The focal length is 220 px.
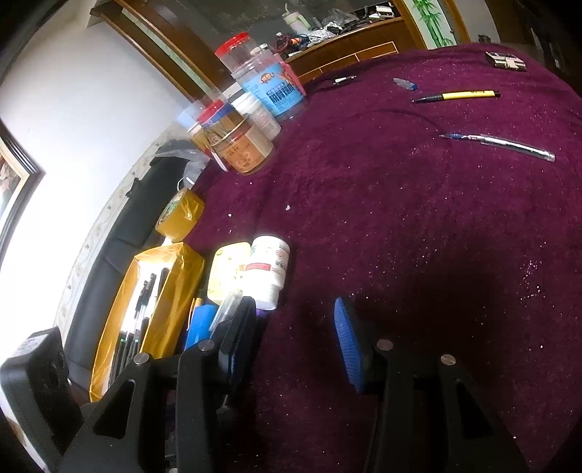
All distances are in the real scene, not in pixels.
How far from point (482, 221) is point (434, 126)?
0.445 feet

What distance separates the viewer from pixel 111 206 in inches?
41.87

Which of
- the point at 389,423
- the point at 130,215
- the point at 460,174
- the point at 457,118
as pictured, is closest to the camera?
the point at 389,423

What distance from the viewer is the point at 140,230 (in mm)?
1049

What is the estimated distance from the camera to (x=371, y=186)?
19.1cm

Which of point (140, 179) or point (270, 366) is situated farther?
point (140, 179)

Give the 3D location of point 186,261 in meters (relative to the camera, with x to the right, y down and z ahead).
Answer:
(-0.125, 0.019, 0.243)

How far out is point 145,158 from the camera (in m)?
1.222

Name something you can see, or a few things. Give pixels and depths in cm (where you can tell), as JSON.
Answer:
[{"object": "white cylindrical pill bottle", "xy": [269, 271], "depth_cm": 16.9}, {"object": "pale yellow rounded container", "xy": [229, 273], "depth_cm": 20.2}, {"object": "clear-barrelled blue pen", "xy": [502, 143]}, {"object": "small blue cap", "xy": [405, 83], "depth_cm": 25.4}, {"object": "yellow pen", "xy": [456, 96], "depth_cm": 18.0}]

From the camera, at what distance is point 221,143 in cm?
31.3

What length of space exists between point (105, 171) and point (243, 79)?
130.6 centimetres

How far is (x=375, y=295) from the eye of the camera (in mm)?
136

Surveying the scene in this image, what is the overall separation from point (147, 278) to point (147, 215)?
96.3cm

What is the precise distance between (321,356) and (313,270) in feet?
0.224

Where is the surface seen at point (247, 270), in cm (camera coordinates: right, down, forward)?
(-3.5, 2.0, 17.4)

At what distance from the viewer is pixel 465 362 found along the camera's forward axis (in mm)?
80

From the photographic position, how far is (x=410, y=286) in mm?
126

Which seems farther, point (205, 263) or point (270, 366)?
point (205, 263)
